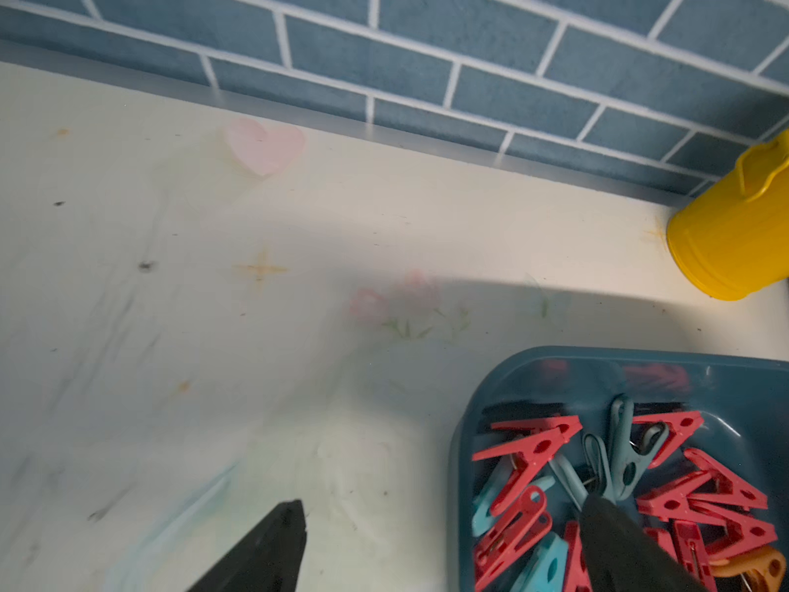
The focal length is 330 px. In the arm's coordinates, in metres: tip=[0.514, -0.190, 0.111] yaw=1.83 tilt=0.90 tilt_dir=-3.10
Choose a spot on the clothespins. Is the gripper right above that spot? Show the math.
Clothespins: at (543, 461)
Where the gripper would land: (397, 483)
Gap right in the image ≈ 0.078 m
Gap up in the image ≈ 0.010 m
Image right, in the arm's axes = (cos(yaw), sin(yaw)) = (cos(1.83), sin(1.83)) = (-0.256, 0.967)
Image up, in the arm's axes = (-sin(yaw), cos(yaw)) = (-0.967, -0.256)
Move = gap right × image right + gap up × image up = 0.078 × (-0.256, 0.967) + 0.010 × (-0.967, -0.256) = (-0.030, 0.073) m
Target = tip + move = (0.514, -0.190) + (-0.030, 0.073) = (0.484, -0.117) m
Distance to move = √((-0.030)² + 0.073²) = 0.079 m
Lined up (within 0.02 m)? 0.079 ≥ 0.02, so no
